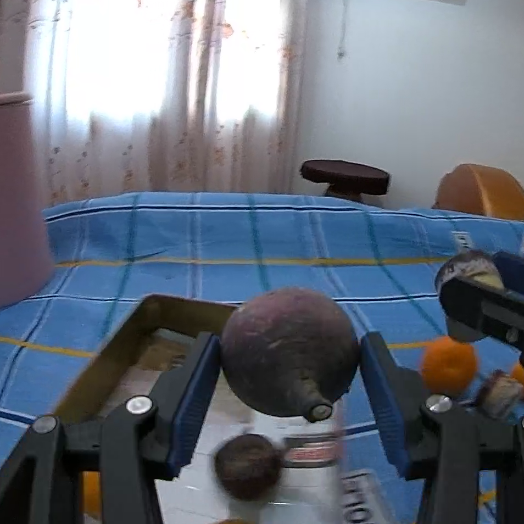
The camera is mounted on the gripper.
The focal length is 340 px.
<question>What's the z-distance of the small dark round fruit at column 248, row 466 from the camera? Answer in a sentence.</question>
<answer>Seen from the camera, the small dark round fruit at column 248, row 466 lies at a depth of 14.4 cm.</answer>
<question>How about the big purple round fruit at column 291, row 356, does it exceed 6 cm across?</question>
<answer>no</answer>
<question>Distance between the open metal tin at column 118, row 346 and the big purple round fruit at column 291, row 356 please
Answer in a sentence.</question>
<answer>Measured in 3D, the distance from the open metal tin at column 118, row 346 to the big purple round fruit at column 291, row 356 is 15.7 cm.</answer>
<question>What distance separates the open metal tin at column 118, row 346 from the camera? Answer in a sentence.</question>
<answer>The open metal tin at column 118, row 346 has a depth from the camera of 20.0 cm.</answer>
